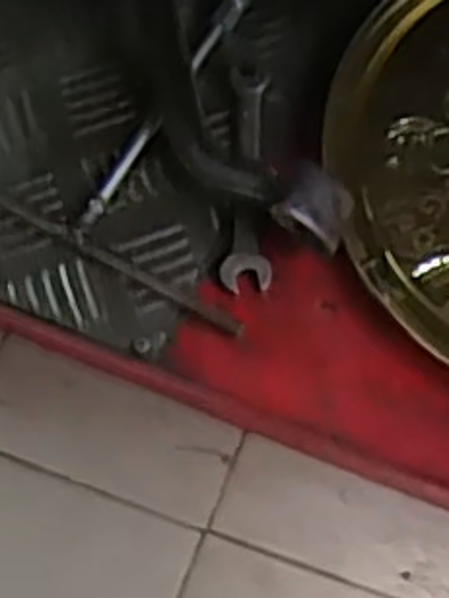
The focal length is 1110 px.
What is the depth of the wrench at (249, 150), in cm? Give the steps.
Edges: (238, 67), (238, 294)
Real size across the line of sight: about 10.8 cm
Size in pixels = 294 - 67 = 227 px
Depth = focal length * real size / size in pixels = 1110 * 10.8 / 227 = 52.8 cm
